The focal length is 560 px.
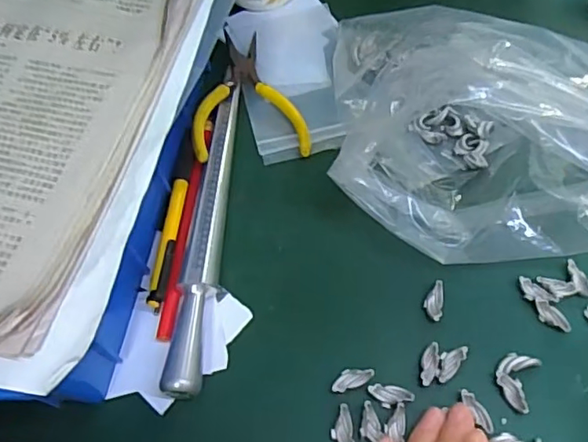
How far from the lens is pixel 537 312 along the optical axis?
32.5cm

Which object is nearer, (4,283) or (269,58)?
(4,283)

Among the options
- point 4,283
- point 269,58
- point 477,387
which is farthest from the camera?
point 269,58

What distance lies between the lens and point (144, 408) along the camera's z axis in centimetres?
31.6

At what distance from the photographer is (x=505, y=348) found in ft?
1.037

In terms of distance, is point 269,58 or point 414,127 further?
point 269,58

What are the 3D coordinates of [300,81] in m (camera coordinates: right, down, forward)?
(0.005, -0.105, 0.426)

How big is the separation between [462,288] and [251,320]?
0.419ft

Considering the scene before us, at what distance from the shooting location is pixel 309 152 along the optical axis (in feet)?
1.265

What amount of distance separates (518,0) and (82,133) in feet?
1.195

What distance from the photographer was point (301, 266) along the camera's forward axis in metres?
0.354

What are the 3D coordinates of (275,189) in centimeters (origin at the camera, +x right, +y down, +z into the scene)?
(-1.2, -2.1, 37.9)

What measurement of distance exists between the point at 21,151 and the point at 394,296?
0.217 meters

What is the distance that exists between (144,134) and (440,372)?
203 millimetres

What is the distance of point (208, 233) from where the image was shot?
0.346 m

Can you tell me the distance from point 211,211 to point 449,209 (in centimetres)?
15.0

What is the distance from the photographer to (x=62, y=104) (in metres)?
0.294

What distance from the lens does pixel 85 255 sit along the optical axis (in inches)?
10.09

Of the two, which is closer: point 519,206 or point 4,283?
point 4,283

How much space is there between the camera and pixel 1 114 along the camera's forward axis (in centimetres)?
29.4

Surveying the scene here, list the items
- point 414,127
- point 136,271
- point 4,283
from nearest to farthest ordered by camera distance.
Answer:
point 4,283, point 136,271, point 414,127

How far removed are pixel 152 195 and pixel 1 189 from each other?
9.8 centimetres

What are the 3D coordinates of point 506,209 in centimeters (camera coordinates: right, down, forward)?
(12.5, -0.7, 32.6)
